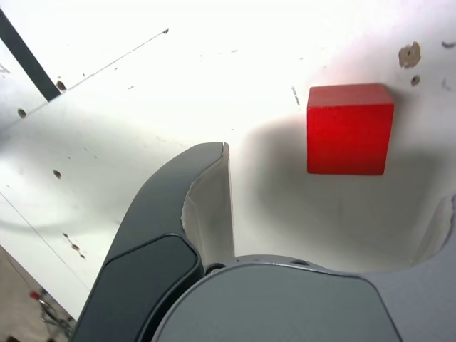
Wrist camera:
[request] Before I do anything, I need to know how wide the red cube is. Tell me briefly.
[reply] Somewhere near 4.0 centimeters.
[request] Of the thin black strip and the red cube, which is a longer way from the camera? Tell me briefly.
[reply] The thin black strip.
